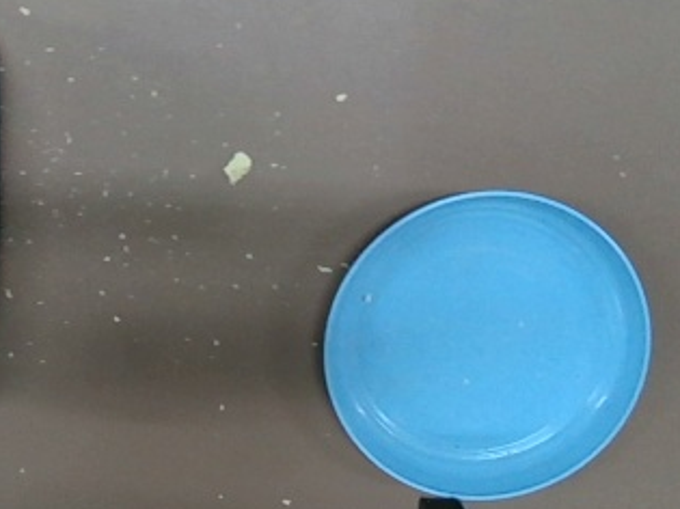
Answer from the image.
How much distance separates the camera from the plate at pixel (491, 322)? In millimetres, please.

526 mm.

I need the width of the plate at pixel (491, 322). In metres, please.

0.197 m.

